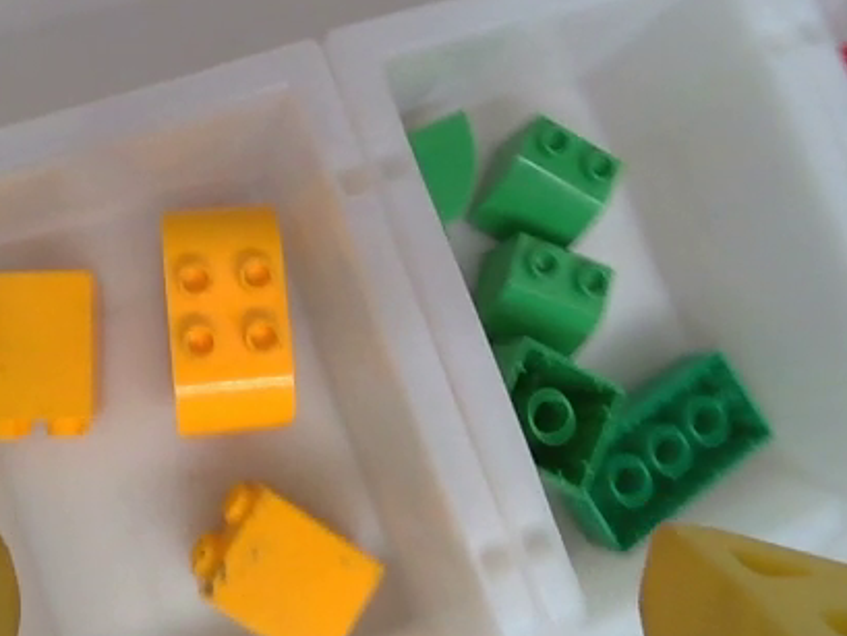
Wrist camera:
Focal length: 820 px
To slide the yellow cube located at (30, 347) until it touches the green brick located at (549, 181), which way, left or right, must the yellow cube located at (30, 347) be pushed as seen in the image?
right

If a banner gradually covered the image from the bottom up, which of the green brick located at (549, 181) or the yellow brick located at (274, 570) would be hidden first?
the yellow brick

Which direction, right or left from the camera's perspective, does the yellow cube located at (30, 347) travel if someone pushes it directly toward the yellow brick located at (274, 570)?
right

Where, right or left, would the yellow brick located at (274, 570) be in a top-bottom flipped copy of the picture?
left

